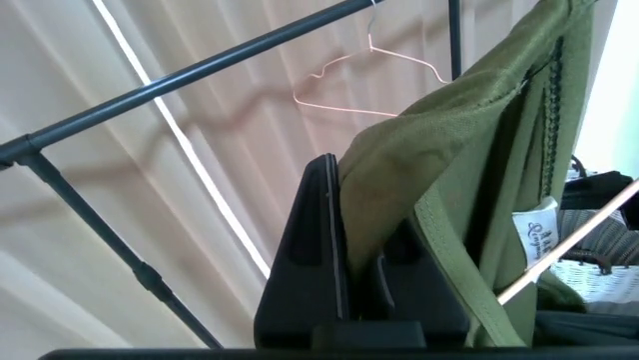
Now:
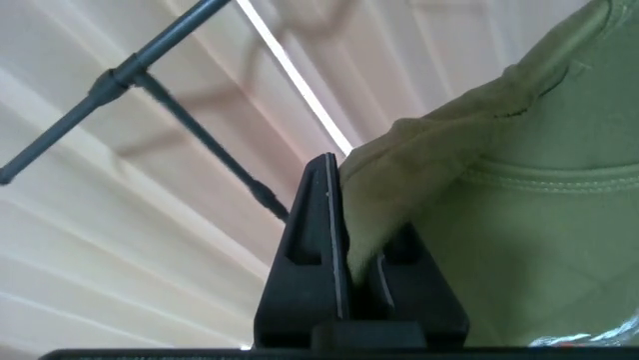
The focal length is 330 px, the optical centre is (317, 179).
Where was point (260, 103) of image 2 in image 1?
[156, 181]
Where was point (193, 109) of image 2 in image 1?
[79, 184]
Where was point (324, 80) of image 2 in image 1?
[223, 169]
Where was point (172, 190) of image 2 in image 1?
[33, 266]
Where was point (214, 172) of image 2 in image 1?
[91, 246]
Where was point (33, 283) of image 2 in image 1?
out of view
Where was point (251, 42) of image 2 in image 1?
[156, 130]
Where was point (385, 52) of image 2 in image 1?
[280, 151]
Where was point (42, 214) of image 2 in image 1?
out of view
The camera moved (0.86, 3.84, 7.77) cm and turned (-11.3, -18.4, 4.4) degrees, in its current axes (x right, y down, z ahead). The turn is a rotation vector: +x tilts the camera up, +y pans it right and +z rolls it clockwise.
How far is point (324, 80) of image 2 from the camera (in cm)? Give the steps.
Same point in image 1: (223, 169)
Lens distortion: small
With the camera's turn undone = (223, 169) rotated by (11.3, 18.4, -4.4) degrees = (328, 107)
Disparity in y = 107 - 80 = 27 px
Pixels from centre = 107 - 179 = -72 px
Depth = (focal length * move down - pixels from centre * move ahead) / disparity = (330 * 3.84 - (-72) * 7.77) / 27 = (1267.2 - (-559.44)) / 27 = 1826.64 / 27 = 67.7 cm
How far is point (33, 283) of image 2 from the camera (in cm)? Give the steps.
Same point in image 1: out of view, so can't triangulate
Estimated depth ≈ 90.1 cm
